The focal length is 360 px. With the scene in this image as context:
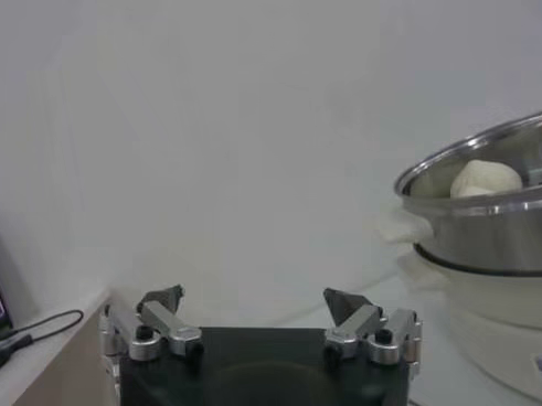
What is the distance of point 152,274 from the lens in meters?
0.671

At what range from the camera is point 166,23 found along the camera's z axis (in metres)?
0.615

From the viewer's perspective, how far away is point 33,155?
0.626m

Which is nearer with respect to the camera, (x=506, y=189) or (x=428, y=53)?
(x=506, y=189)

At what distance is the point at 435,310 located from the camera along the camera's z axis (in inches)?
21.77

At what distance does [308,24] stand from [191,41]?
0.204 m

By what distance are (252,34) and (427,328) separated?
0.540 metres

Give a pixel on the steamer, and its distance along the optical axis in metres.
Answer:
(514, 211), 0.305 metres

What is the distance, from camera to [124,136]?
634 millimetres

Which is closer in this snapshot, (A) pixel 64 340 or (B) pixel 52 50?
(A) pixel 64 340

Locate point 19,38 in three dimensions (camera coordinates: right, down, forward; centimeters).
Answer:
(-44.4, -29.1, 59.9)

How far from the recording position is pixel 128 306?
675 millimetres

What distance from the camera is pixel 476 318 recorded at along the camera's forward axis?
38.8cm

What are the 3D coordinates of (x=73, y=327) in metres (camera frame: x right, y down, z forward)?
(-0.289, 0.182, 0.505)

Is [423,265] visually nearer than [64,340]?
Yes

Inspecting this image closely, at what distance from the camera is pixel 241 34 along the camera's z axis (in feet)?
2.055

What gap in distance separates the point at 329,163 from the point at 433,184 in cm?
20.7

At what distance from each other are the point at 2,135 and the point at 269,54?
1.653 ft
